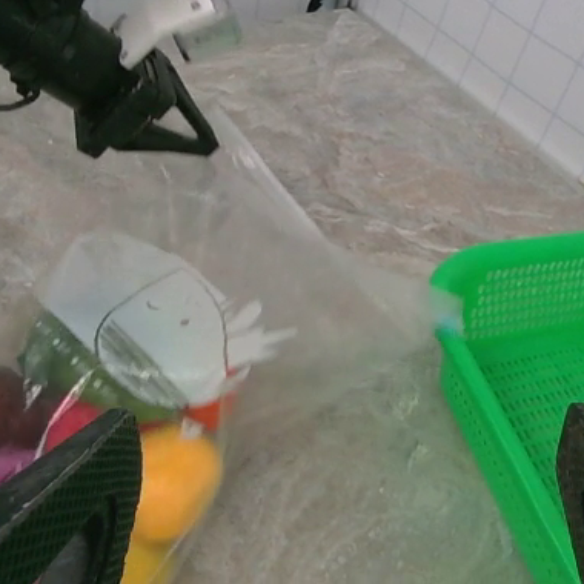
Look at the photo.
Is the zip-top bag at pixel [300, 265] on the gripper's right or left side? left
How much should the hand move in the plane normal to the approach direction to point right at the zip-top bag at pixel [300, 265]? left: 0.027 m; down: 0.111 m
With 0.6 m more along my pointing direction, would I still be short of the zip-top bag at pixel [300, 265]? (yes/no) no
